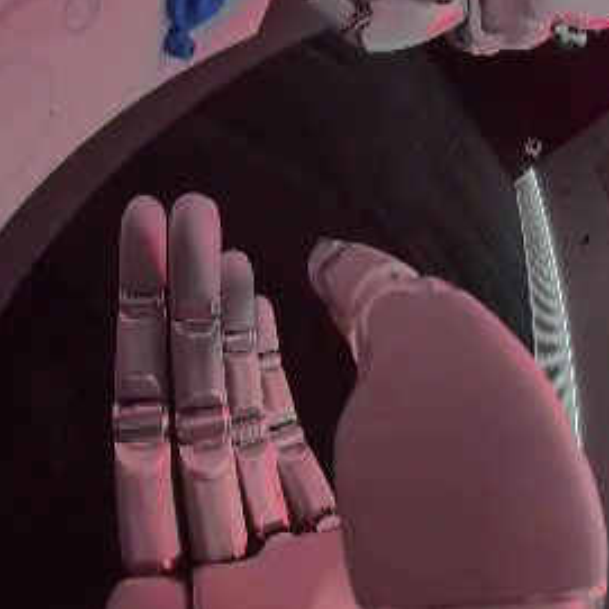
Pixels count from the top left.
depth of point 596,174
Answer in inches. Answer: 68.3 inches
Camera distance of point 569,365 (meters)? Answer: 1.481 meters
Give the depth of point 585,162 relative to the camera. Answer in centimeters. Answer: 186.9 centimeters
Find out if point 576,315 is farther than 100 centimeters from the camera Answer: yes
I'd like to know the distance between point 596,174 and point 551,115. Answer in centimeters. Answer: 67.1 centimeters
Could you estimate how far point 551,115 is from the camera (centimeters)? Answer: 209.0 centimeters
